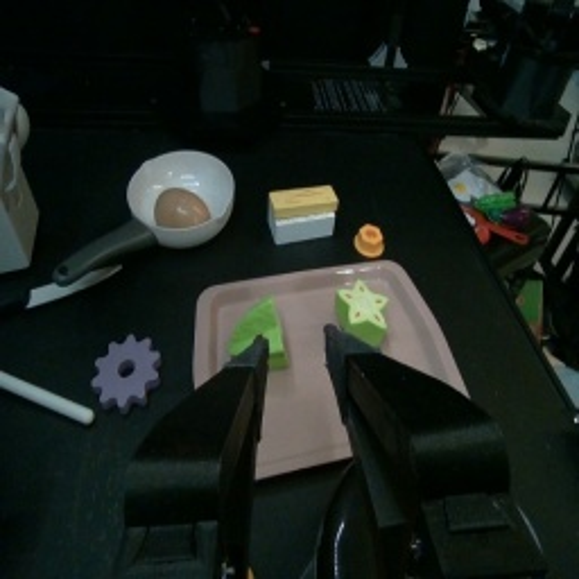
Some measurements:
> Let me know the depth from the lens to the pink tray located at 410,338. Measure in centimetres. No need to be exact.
34 cm
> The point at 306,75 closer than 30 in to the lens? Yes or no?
yes
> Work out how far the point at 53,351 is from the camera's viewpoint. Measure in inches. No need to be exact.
12 in
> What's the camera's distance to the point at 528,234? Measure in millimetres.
714 mm
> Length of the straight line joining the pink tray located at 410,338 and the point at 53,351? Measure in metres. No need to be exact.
0.33 m
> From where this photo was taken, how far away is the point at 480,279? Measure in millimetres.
396 mm
